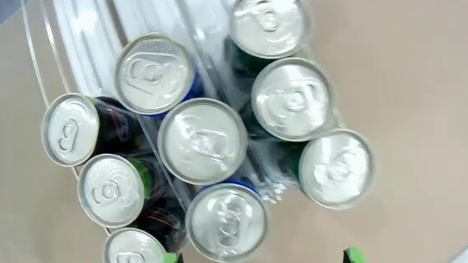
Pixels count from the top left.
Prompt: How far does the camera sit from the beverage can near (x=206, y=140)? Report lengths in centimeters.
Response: approximately 17.3 cm

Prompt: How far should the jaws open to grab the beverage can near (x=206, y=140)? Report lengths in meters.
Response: approximately 0.054 m

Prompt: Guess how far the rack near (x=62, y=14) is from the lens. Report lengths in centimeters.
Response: approximately 26.9 cm

